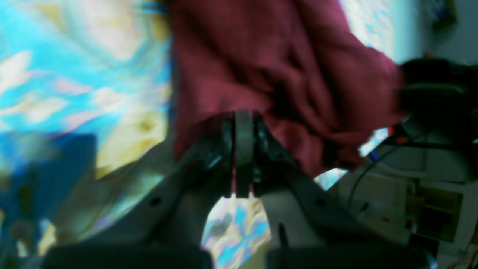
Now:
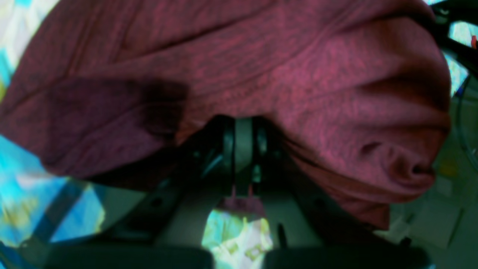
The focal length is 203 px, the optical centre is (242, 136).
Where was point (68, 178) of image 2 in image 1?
moved
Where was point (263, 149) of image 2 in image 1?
on the gripper
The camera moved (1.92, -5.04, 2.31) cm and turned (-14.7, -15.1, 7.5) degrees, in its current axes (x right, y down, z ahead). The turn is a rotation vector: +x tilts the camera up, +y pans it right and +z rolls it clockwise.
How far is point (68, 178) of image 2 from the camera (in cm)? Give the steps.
Same point in image 1: it moved, so can't triangulate
Depth ≈ 8.0 cm
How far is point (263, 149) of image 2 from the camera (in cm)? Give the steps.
Same point in image 1: it moves with the camera, so can't triangulate
Depth ≈ 9.0 cm
